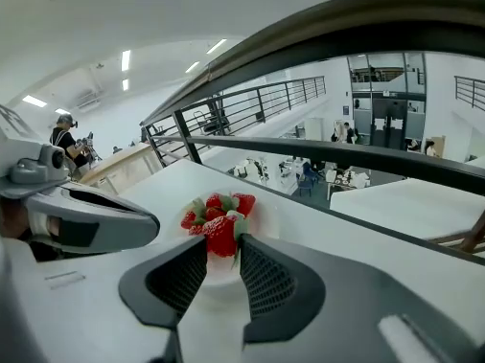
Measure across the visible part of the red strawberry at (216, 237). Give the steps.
True size ≈ 1.9 cm
Opposite edges: (206, 237), (233, 237)
Apparent size = 233 − 206 = 27 px
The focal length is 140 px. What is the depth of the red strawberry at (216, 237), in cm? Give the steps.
Depth = focal length × true size / apparent size = 140 × 1.9 / 27 = 9.9 cm
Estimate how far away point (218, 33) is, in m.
2.183
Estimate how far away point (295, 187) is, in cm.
478.1
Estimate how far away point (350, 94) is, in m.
4.806
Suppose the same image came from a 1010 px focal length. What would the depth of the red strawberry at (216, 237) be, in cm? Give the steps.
Depth = focal length × true size / apparent size = 1010 × 1.9 / 27 = 71.1 cm
